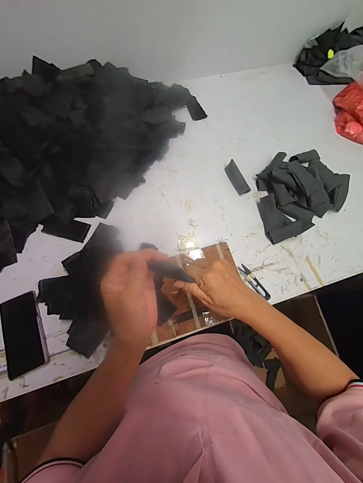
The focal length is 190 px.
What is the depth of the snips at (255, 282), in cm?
46.6
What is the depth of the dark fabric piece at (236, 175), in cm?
55.8
